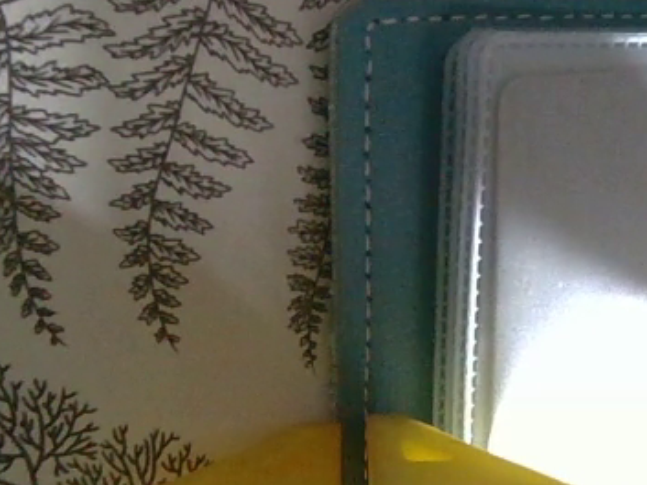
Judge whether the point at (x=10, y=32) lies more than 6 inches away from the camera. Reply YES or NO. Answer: NO
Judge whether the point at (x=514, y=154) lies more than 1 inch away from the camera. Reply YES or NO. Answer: YES
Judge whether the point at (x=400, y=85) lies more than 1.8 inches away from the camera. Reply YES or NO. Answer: YES
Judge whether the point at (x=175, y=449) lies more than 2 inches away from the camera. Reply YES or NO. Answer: YES
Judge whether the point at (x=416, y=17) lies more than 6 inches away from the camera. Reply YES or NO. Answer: NO
